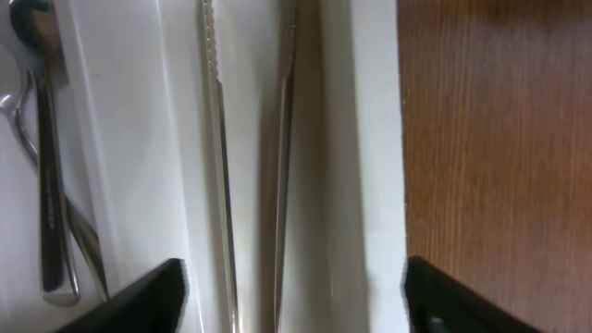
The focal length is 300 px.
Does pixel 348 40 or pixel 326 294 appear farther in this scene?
pixel 326 294

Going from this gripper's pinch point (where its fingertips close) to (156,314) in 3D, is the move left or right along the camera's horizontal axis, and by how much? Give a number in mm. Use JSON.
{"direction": "left", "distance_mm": 36}

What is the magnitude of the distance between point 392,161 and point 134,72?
12.3 centimetres

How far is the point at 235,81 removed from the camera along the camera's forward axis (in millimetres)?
150

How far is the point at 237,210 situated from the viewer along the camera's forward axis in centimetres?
15.9

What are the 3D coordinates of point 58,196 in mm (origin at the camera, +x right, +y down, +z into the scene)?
(-125, 15, 156)

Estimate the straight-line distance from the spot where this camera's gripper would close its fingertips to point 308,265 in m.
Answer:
0.072

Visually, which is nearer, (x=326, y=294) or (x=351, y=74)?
(x=351, y=74)

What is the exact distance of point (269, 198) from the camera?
15.8cm

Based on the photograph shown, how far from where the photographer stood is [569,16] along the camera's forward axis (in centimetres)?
14.9

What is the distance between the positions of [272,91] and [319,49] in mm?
31

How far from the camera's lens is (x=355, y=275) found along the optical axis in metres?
0.123

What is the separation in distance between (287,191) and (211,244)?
5.0 cm

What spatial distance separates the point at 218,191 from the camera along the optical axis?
157mm

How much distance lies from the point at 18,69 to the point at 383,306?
197 millimetres

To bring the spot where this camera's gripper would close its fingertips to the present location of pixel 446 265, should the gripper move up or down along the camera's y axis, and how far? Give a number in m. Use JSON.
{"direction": "down", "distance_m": 0.021}

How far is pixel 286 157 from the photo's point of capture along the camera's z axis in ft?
0.510

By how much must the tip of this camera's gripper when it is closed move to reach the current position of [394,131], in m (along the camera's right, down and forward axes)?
(0.035, -0.046, 0.010)

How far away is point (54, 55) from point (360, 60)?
145 millimetres

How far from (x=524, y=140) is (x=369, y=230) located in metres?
0.110

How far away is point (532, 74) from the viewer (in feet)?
0.499

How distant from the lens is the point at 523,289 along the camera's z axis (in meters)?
0.168

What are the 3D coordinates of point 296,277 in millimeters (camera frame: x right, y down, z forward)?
(0, 60, 165)

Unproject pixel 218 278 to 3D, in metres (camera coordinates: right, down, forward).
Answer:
(-0.043, 0.061, 0.164)

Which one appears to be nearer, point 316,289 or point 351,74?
point 351,74
